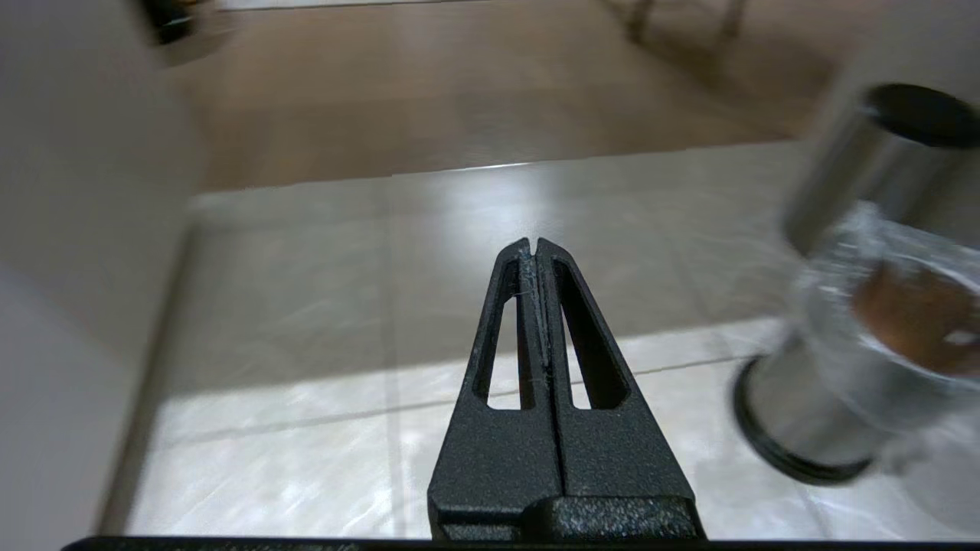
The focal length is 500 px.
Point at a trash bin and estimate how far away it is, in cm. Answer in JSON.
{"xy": [869, 373], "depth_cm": 56.5}
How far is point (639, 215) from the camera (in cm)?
115.5
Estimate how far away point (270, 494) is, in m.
0.737
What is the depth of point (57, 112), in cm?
63.6
